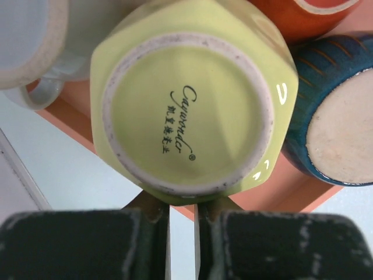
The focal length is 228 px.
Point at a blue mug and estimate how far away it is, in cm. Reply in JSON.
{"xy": [332, 117], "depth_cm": 11.0}
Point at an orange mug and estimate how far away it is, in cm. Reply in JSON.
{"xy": [303, 14], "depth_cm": 10.2}
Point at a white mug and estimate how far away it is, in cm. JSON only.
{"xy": [34, 47], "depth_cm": 7.7}
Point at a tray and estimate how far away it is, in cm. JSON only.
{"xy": [303, 193], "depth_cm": 18.9}
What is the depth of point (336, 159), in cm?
11.8
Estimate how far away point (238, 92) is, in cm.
7.2
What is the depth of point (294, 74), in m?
0.075
